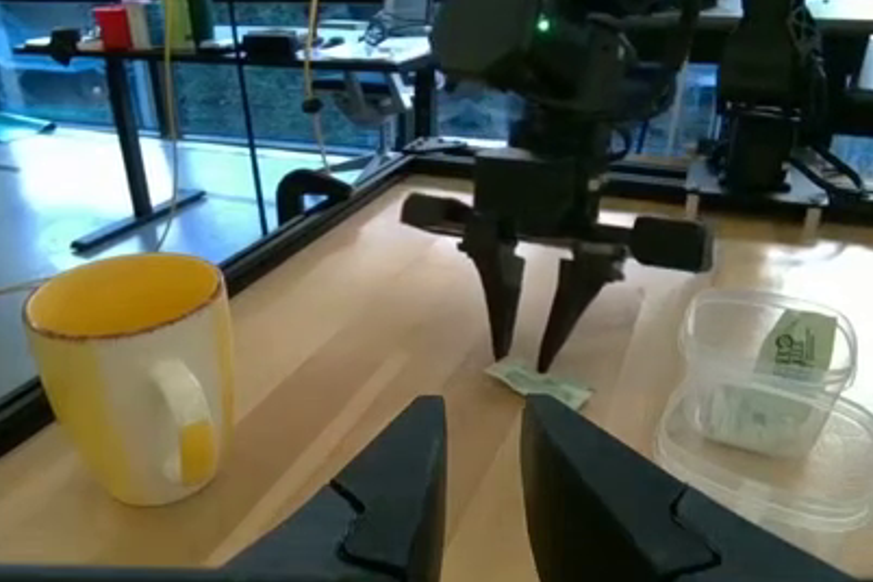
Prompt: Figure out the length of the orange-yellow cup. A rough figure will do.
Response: 12 cm.

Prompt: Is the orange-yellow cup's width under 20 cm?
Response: Yes.

